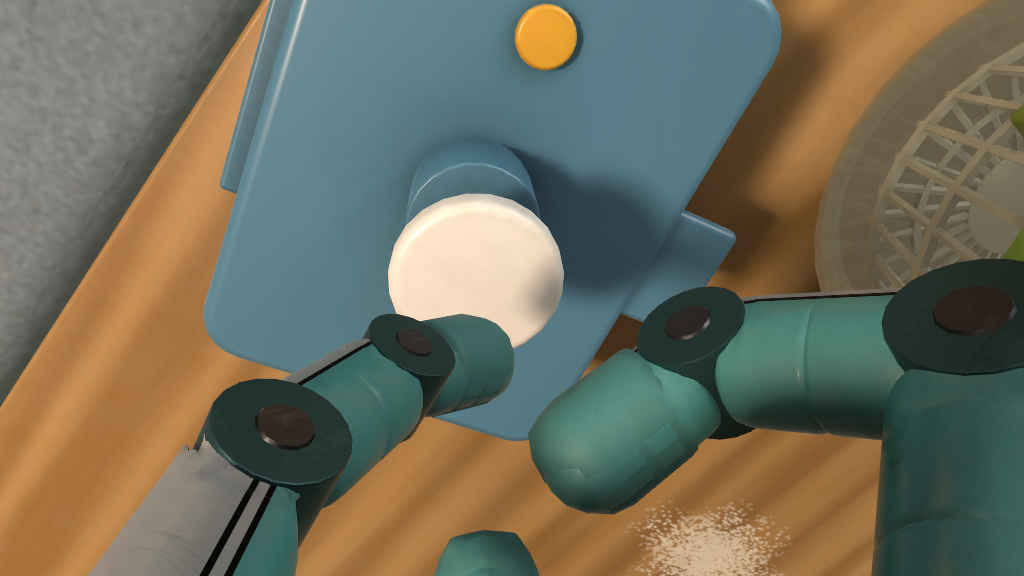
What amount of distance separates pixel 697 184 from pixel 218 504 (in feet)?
0.690

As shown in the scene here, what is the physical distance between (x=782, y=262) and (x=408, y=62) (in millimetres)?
256

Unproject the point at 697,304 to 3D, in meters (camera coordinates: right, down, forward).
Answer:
(0.028, 0.002, 0.100)

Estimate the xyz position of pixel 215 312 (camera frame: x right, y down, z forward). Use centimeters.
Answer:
(-11.4, 0.9, 25.3)

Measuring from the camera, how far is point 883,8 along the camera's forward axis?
31.4cm

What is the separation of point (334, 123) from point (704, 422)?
0.567 feet

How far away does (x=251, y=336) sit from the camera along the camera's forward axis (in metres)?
0.259

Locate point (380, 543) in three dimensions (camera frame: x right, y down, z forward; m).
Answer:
(-0.092, 0.179, 0.460)

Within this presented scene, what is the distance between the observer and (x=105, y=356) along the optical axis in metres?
0.373

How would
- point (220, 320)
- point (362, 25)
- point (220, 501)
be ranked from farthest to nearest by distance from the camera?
point (220, 320) → point (362, 25) → point (220, 501)

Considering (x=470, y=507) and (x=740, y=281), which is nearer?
(x=740, y=281)

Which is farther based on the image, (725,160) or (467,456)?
(467,456)

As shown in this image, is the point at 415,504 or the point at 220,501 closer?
the point at 220,501

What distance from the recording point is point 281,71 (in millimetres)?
213

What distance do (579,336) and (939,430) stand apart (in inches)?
8.18

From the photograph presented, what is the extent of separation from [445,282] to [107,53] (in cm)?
38.2

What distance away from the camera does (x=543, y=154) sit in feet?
0.763

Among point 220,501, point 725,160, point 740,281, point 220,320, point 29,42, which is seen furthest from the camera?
point 29,42

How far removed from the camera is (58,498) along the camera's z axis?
0.419 metres

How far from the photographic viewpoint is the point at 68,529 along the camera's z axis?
0.432 m

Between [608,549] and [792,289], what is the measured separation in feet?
0.764

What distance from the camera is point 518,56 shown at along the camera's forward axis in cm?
21.6

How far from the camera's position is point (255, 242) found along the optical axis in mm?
240
